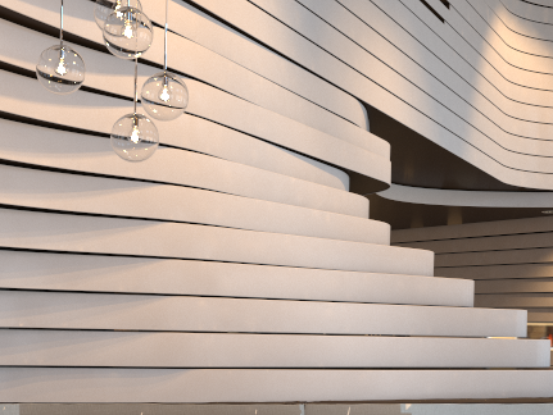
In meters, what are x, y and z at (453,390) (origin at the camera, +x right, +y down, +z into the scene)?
(0.99, 1.02, 6.31)

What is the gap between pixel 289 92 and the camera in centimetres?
685

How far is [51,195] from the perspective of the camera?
5.14 meters

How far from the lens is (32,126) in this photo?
5.01 metres

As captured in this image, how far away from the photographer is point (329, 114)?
7.46 meters

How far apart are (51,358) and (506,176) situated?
784cm

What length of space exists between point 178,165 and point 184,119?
0.23 metres

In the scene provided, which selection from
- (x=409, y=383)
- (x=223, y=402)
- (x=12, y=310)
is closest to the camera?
(x=12, y=310)

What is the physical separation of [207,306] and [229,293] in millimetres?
161

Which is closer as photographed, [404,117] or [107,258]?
[107,258]

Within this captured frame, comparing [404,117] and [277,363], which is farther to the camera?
[404,117]

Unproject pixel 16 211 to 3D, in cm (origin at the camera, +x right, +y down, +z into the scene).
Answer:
(-117, 2, 508)

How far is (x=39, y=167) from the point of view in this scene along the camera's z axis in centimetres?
512

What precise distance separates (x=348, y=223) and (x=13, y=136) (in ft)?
8.29

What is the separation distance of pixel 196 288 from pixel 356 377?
102cm

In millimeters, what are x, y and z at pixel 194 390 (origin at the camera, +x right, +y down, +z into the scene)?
(-408, 906, 5560)

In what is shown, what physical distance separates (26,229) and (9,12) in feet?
3.27

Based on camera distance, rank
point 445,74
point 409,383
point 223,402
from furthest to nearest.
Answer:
point 445,74 → point 409,383 → point 223,402

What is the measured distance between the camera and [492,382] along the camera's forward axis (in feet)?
21.2

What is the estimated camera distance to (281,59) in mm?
6787

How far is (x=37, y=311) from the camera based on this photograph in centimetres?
526

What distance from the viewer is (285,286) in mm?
6005

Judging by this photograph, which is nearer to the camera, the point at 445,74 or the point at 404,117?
the point at 404,117
